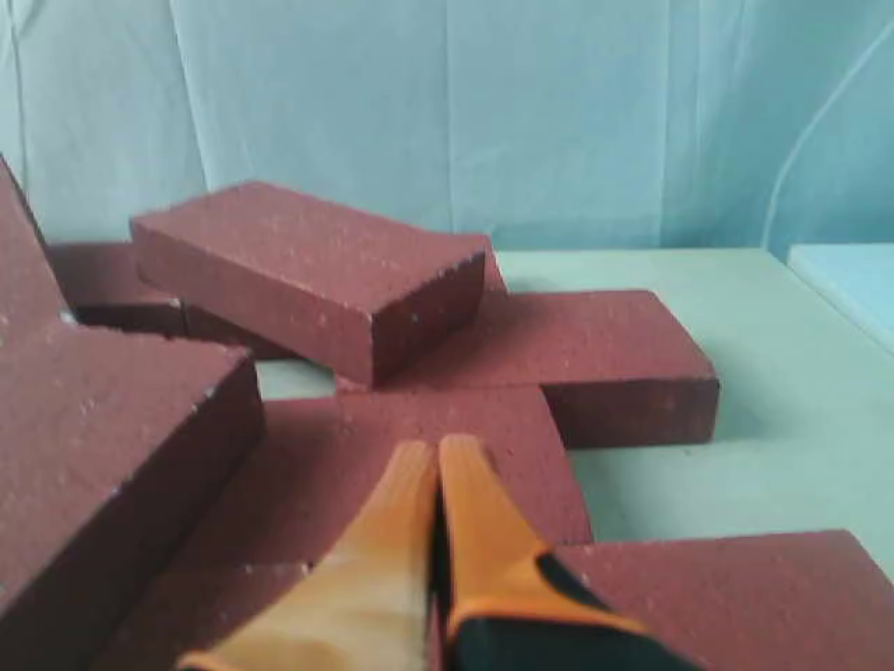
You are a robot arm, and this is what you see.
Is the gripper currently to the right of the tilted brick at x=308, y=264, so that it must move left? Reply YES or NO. YES
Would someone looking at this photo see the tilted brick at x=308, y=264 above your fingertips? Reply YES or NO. YES
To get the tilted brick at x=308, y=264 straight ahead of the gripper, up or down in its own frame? down
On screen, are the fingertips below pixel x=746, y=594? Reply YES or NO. NO
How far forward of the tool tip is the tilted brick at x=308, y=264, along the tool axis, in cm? approx. 31.3 centimeters
